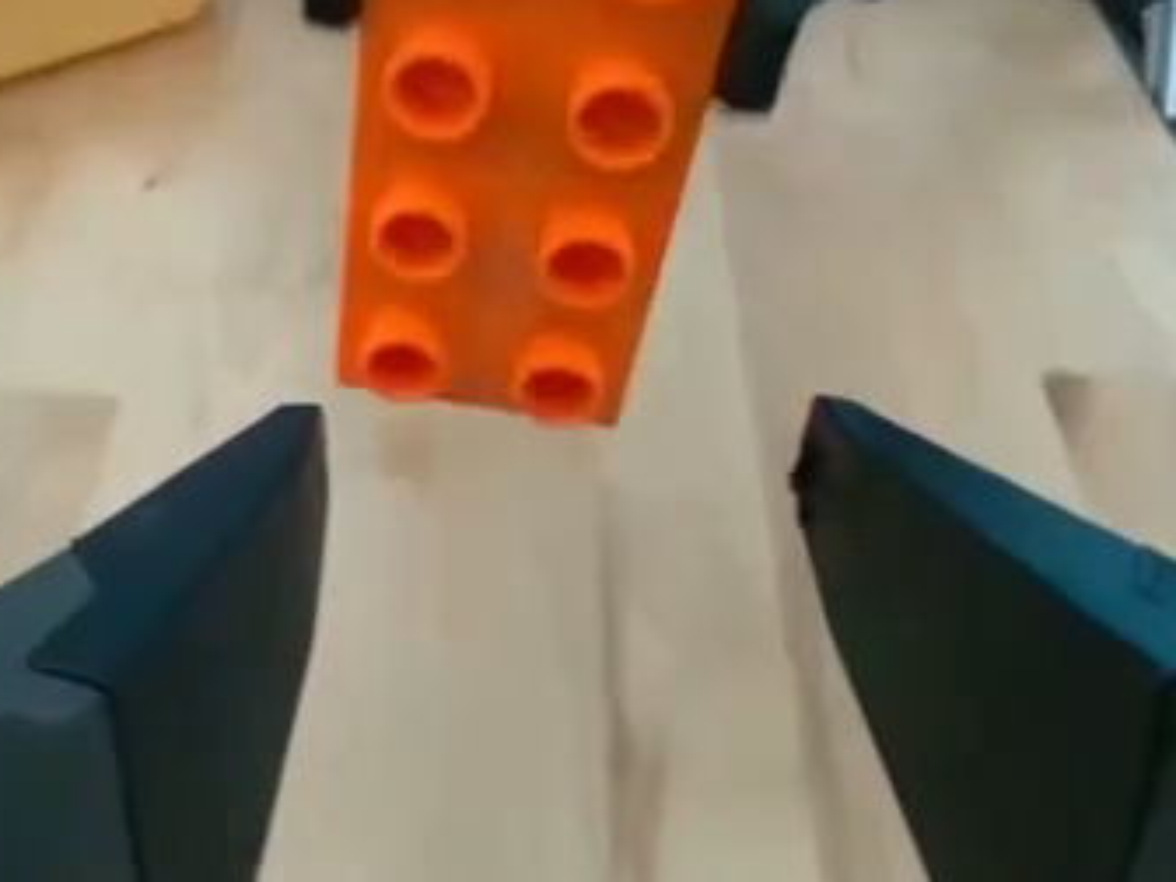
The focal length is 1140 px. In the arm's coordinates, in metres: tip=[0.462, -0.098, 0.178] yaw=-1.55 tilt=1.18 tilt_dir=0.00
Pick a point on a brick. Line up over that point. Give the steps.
Brick: pixel (537, 75)
Where the gripper would land: (566, 471)
Error right in the picture ≈ -0.006 m
Error up in the picture ≈ 0.016 m
Picture right, in the arm's axes = (cos(yaw), sin(yaw)) = (cos(-1.55), sin(-1.55)) = (0.021, -1.000)
Picture up, in the arm's axes = (-sin(yaw), cos(yaw)) = (1.000, 0.021)
Move = error right × picture right + error up × picture up = -0.006 × (0.021, -1.000) + 0.016 × (1.000, 0.021) = (0.016, 0.006) m
Goal = tip + move = (0.462, -0.098) + (0.016, 0.006) = (0.478, -0.092) m
Distance to move = √(0.016² + 0.006²) = 0.017 m
Lined up to begin with (within 0.02 m)? 0.017 < 0.02, so yes
